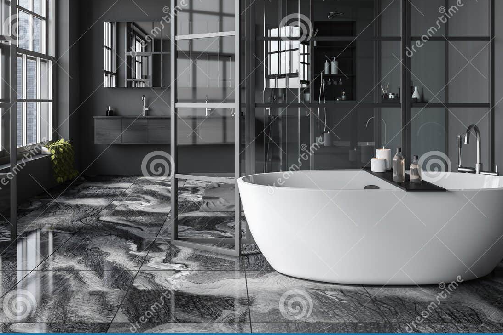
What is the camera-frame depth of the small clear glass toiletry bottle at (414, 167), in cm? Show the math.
Edge pixels: (414, 155), (417, 182)
Real size parallel to the image plane ≈ 16.4 cm
Size in pixels = √((417 - 414)² + (182 - 155)²) = 27 px
Focal length ≈ 550 px
Depth = focal length · real size / size in pixels = 550 · 16.4 / 27 = 334.1 cm
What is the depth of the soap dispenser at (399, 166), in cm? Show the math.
Edge pixels: (398, 147), (398, 182)
Real size parallel to the image plane ≈ 21.5 cm
Size in pixels = 182 - 147 = 35 px
Depth = focal length · real size / size in pixels = 550 · 21.5 / 35 = 337.9 cm
